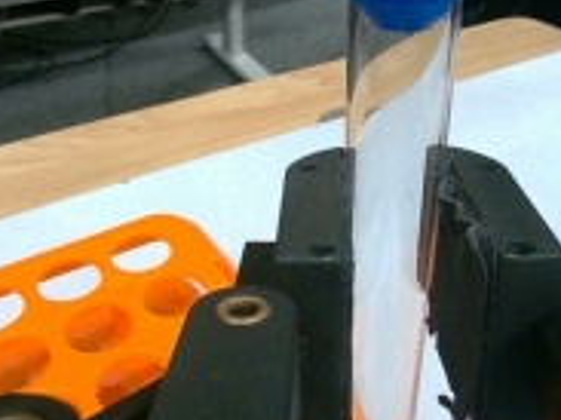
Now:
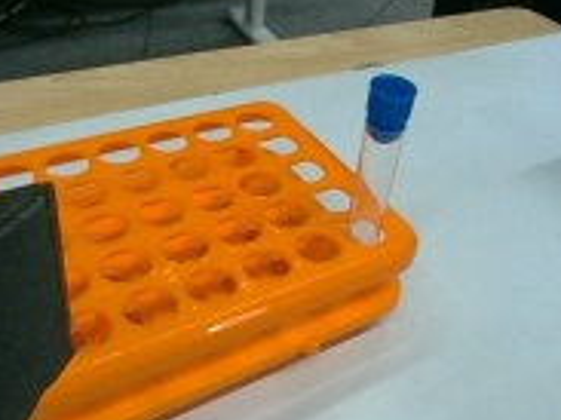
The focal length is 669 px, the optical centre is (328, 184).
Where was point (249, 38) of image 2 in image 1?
[229, 66]
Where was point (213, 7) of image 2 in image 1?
[189, 36]
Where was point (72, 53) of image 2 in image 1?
[41, 98]
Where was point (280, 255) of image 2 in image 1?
out of view
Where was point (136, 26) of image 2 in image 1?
[109, 62]
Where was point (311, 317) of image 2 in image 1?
out of view
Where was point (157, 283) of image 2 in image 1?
out of view
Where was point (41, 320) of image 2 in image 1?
on the gripper
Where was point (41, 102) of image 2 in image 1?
out of view
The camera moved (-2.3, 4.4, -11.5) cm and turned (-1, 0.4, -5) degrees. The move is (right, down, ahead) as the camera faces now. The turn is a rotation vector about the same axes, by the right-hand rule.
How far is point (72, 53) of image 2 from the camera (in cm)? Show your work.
In image 1: (41, 98)
Lens distortion: small
Corrected for the turn = (41, 98) rotated by (1, -0.4, 5) degrees = (44, 61)
Parallax in x = 44 - 72 = -28 px
Pixels from centre = 44 - 328 = -284 px
Depth = (focal length * move right - pixels from centre * move ahead) / parallax = (669 * (-2.3) - (-284) * (-11.5)) / (-28) = (-1538.7 - 3266) / (-28) = -4804.7 / (-28) = 171.6 cm
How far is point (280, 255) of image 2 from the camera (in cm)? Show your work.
In image 1: out of view, so can't triangulate
Estimated depth: about 25.1 cm
